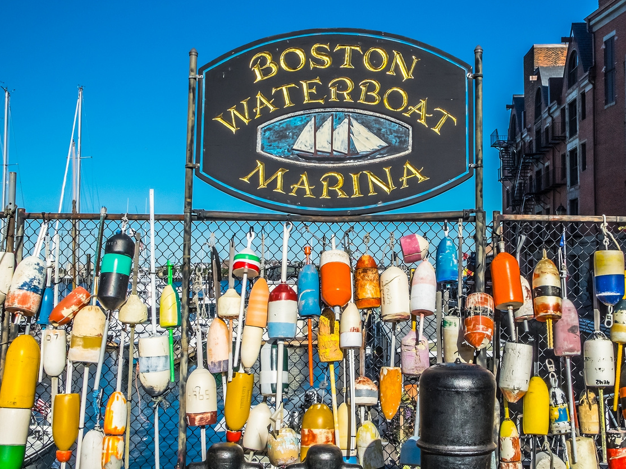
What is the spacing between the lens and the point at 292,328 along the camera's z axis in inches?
163

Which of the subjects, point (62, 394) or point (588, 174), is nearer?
point (62, 394)

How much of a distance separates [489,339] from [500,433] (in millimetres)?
670

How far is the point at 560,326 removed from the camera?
4.06 m

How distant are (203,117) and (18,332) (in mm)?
2158

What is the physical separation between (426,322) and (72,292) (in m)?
3.13

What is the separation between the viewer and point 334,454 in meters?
3.68

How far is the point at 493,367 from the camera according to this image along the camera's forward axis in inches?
168

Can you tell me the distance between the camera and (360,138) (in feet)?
14.5

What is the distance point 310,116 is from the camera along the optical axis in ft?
14.7

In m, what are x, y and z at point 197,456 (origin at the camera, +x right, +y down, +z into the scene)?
(-2.38, 4.63, 12.77)

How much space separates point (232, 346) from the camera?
4482 millimetres

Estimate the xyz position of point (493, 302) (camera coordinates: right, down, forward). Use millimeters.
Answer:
(1233, 465, 4011)

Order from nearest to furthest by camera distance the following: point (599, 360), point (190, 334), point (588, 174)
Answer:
point (599, 360), point (190, 334), point (588, 174)

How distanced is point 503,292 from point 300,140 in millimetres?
1820

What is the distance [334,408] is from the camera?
4142mm

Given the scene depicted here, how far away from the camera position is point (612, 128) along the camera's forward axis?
2454 centimetres

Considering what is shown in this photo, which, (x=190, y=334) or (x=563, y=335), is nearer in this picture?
(x=563, y=335)

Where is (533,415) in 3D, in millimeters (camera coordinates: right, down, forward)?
(1482, 1221, 3921)

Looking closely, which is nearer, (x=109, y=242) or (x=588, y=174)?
(x=109, y=242)

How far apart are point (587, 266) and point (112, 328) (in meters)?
7.85

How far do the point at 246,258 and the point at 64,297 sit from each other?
56.5 inches

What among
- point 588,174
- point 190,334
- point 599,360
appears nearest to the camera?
point 599,360
